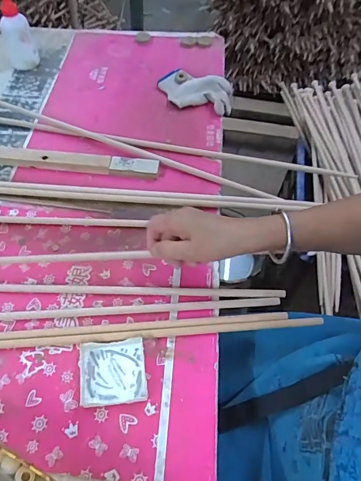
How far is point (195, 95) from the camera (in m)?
0.704
